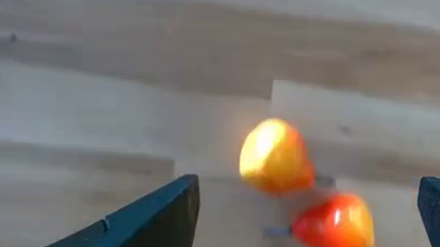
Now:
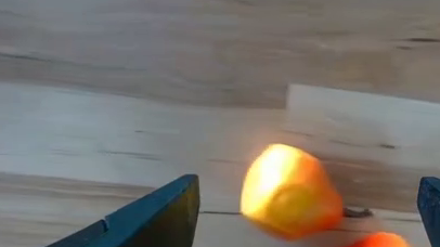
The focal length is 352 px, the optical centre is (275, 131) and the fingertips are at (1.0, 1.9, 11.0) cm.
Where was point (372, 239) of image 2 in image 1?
[337, 201]
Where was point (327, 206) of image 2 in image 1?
[305, 171]
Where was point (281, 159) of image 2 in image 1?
[272, 133]
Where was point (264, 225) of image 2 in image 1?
[259, 185]
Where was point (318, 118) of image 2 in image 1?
[295, 106]
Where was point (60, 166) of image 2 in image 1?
[77, 138]
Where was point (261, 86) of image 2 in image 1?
[250, 80]
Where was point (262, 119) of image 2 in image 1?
[250, 106]
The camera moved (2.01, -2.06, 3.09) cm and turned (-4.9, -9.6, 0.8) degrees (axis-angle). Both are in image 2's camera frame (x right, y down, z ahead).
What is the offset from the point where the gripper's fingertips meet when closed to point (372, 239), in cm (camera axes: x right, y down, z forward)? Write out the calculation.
Same point in image 1: (337, 201)
Lens distortion: small
Without the rotation = (337, 201) rotated by (4.9, 9.6, -0.8) degrees = (400, 171)
Disparity in y = 171 − 239 = -68 px
Pixels from centre = 171 − 131 = 40 px
Depth = (focal length × move down − pixels from centre × move ahead) ÷ disparity = (352 × (-2.06) − 40 × 3.09) ÷ (-68) = (-725.12 − 123.6) ÷ (-68) = -848.72 ÷ (-68) = 12.5 cm
Right of the camera = (x − centre x) × depth ÷ focal length = (372 − 275) × 12.5 ÷ 352 = 3.4 cm
Down from the camera = (y − centre y) × depth ÷ focal length = (239 − 131) × 12.5 ÷ 352 = 3.8 cm
From the fingertips = (right, down, depth) − fingertips = (3.4, 3.8, 12.5) − (1.0, 1.9, 11.0) = (2.4, 1.9, 1.5) cm
If I closed now, would that point be between the fingertips? no
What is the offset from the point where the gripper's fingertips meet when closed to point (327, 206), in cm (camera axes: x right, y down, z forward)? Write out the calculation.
Same point in image 1: (305, 171)
Lens distortion: small
Without the rotation = (305, 171) rotated by (4.9, 9.6, -0.8) degrees = (366, 141)
Disparity in y = 141 − 206 = -65 px
Pixels from centre = 141 − 131 = 10 px
Depth = (focal length × move down − pixels from centre × move ahead) ÷ disparity = (352 × (-2.06) − 10 × 3.09) ÷ (-65) = (-725.12 − 30.9) ÷ (-65) = -756.02 ÷ (-65) = 11.6 cm
Right of the camera = (x − centre x) × depth ÷ focal length = (327 − 275) × 11.6 ÷ 352 = 1.7 cm
Down from the camera = (y − centre y) × depth ÷ focal length = (206 − 131) × 11.6 ÷ 352 = 2.5 cm
From the fingertips = (right, down, depth) − fingertips = (1.7, 2.5, 11.6) − (1.0, 1.9, 11.0) = (0.7, 0.6, 0.6) cm
If I closed now, would that point be between the fingertips? yes
